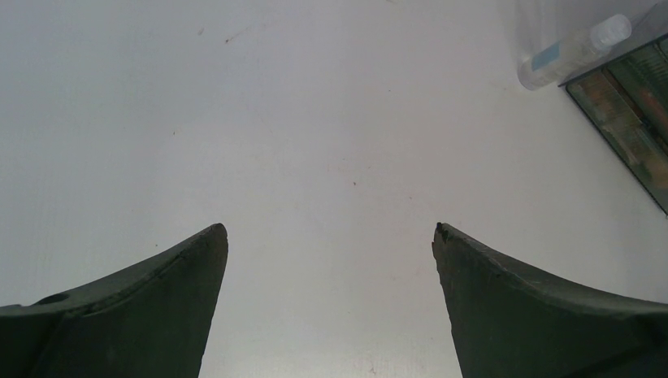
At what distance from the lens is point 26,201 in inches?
11.46

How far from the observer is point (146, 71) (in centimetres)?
33.1

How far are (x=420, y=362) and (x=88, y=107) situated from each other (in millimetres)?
408

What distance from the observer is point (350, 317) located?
0.352 meters

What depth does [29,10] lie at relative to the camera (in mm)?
311

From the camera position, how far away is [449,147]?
41.0 centimetres

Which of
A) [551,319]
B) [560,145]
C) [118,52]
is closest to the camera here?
[551,319]

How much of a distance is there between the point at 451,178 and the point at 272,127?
0.211m

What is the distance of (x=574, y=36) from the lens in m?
0.383

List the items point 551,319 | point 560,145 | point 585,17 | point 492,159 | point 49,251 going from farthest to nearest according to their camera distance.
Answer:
point 585,17, point 560,145, point 492,159, point 49,251, point 551,319

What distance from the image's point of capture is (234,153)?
343 millimetres

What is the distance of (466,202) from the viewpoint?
407mm

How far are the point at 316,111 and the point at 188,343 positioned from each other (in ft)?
0.968

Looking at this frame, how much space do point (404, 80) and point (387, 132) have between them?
0.069 m

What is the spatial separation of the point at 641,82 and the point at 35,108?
0.626 meters

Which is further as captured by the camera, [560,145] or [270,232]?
[560,145]

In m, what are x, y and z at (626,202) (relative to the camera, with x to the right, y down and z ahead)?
(0.402, 0.019, 0.476)

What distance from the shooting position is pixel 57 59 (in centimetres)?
31.2

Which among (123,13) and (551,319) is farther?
(123,13)

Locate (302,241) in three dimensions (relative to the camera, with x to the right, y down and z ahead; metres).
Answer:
(-0.031, 0.052, 0.349)

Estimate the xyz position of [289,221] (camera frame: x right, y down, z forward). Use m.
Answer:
(-0.044, 0.032, 0.348)

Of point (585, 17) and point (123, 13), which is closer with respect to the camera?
point (123, 13)

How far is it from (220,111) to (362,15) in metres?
0.199
